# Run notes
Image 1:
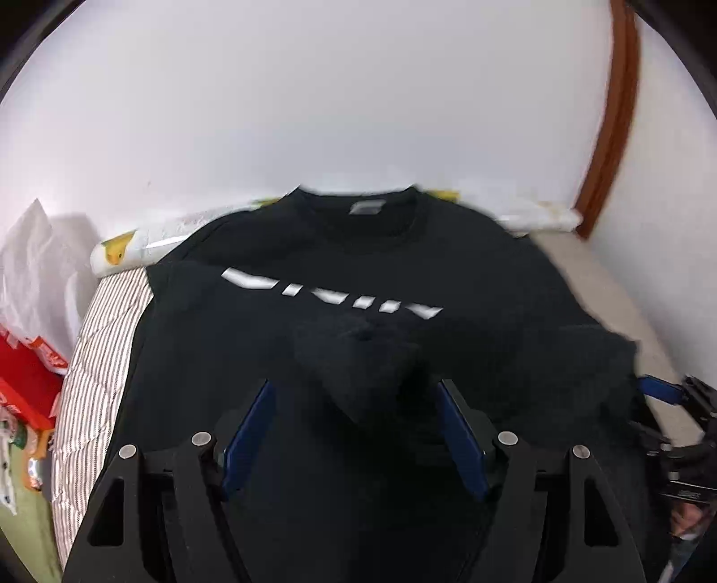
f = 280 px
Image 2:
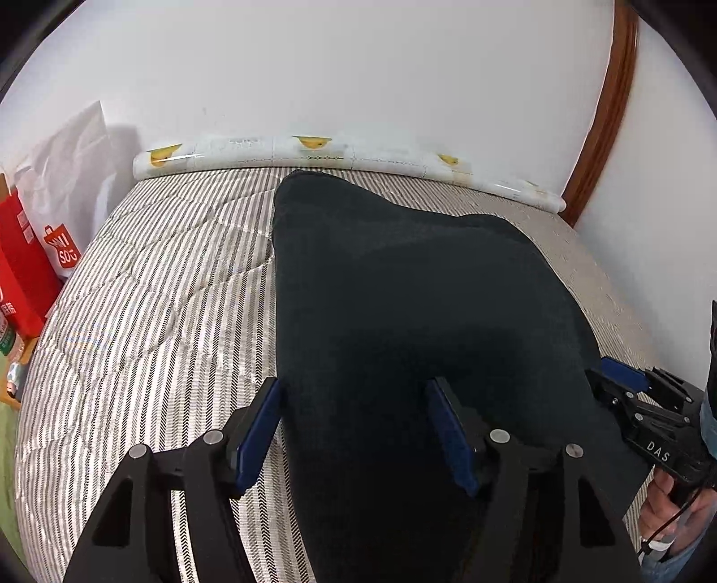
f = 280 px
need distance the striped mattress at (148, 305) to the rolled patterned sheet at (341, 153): 0.348m
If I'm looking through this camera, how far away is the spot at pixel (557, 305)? 0.181m
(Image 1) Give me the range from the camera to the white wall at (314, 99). 0.266m
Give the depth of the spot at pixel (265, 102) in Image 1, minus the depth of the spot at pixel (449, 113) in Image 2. -0.139m
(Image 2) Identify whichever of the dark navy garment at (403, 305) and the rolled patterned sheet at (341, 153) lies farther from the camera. the rolled patterned sheet
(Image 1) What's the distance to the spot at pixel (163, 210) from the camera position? 0.303m
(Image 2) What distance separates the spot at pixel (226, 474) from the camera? 0.061m
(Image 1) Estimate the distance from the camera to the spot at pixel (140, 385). 0.161m
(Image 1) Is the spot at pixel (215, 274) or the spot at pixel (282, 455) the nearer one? the spot at pixel (282, 455)
